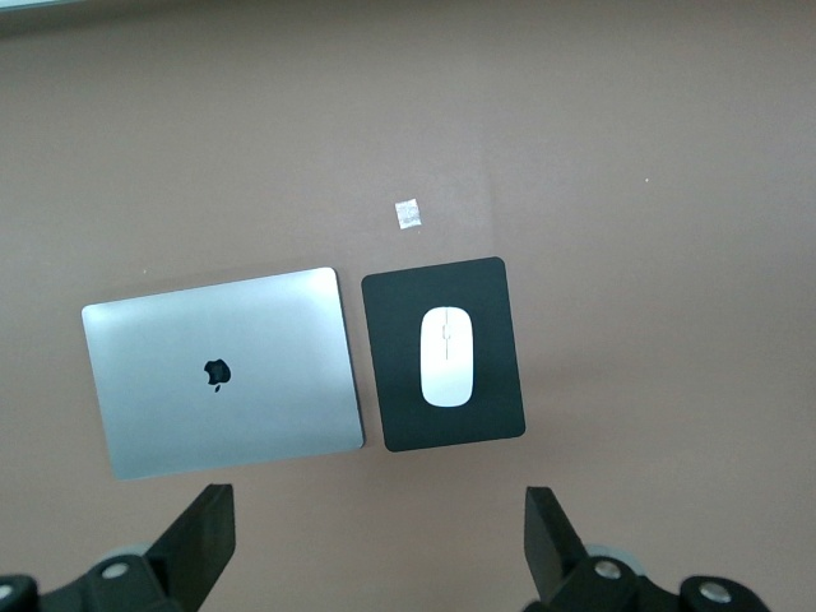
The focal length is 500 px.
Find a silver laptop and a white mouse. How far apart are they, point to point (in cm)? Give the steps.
Silver laptop: at (219, 375), depth ≈ 57.0 cm
White mouse: at (446, 337), depth ≈ 54.6 cm
Gap across the image ≈ 26.5 cm
Depth gap = 57.0 - 54.6 = 2.4 cm
Straight-line distance = sqrt(gap across the image^2 + depth gap^2) = sqrt(26.5^2 + 2.4^2) = 26.6 cm
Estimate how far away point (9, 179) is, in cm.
57.7
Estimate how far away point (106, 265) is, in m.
0.579
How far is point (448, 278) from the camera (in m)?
0.560
